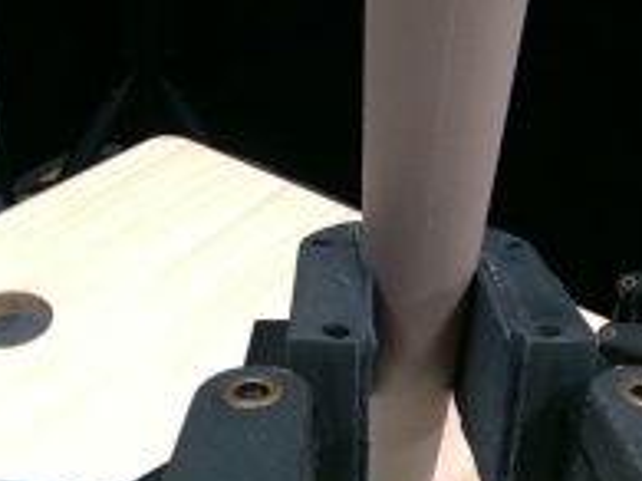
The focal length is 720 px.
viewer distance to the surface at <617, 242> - 119.2 centimetres.
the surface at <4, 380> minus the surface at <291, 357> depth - 30.6 centimetres.
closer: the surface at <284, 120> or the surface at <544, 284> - The surface at <544, 284>.
